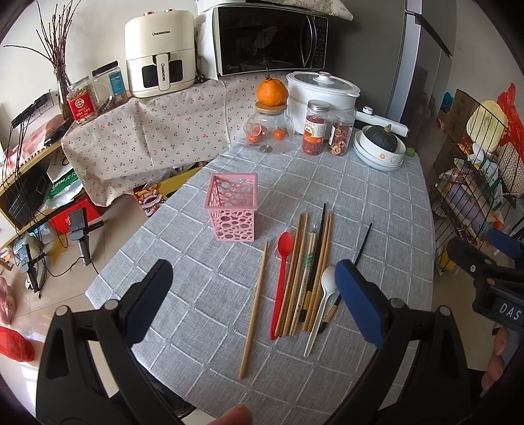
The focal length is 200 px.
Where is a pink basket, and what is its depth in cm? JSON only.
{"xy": [233, 219], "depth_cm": 30.9}
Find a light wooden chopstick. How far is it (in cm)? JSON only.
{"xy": [293, 297], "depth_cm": 28.6}
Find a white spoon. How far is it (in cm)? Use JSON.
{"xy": [328, 276], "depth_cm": 30.1}
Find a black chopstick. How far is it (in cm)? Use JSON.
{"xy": [333, 307], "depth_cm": 27.0}
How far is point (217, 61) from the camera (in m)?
0.50
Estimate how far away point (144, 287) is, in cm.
7.8
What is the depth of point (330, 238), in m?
0.36
